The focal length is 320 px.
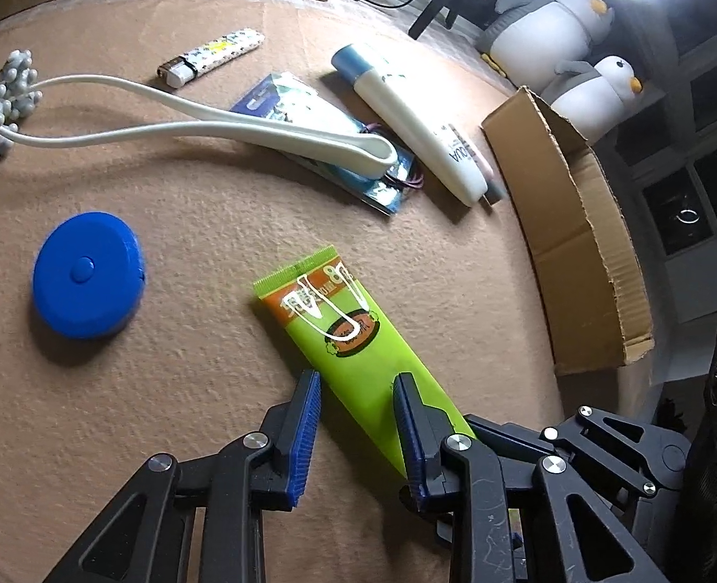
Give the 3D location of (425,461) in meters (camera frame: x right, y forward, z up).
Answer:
(0.017, 0.073, -0.044)

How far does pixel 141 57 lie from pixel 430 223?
0.234 meters

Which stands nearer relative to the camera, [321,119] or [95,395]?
[95,395]

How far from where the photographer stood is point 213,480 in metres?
0.061

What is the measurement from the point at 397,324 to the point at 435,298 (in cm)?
3.4

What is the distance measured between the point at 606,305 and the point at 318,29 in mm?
343

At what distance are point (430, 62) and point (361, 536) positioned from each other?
436mm

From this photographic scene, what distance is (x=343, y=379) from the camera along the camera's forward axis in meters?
0.128

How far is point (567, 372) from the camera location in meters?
0.221

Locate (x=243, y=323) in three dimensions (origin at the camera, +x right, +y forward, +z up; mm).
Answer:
(-49, 130, -14)

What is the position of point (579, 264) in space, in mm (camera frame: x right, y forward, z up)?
(175, 211, 21)

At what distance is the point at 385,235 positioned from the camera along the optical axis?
181mm

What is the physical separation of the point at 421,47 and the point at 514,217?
250 millimetres

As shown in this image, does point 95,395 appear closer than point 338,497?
Yes

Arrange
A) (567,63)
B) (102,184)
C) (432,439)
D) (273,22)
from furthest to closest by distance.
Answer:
(567,63) > (273,22) > (102,184) > (432,439)

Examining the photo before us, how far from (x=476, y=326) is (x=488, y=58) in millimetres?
526

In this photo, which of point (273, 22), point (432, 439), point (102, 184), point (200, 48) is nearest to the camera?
point (432, 439)

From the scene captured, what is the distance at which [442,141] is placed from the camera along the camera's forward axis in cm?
19.9

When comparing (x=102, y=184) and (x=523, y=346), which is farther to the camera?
(x=523, y=346)

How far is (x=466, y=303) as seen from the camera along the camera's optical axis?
0.197m

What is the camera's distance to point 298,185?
16.3cm

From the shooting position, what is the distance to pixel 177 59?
5.40 inches

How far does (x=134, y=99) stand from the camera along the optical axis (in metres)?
0.128
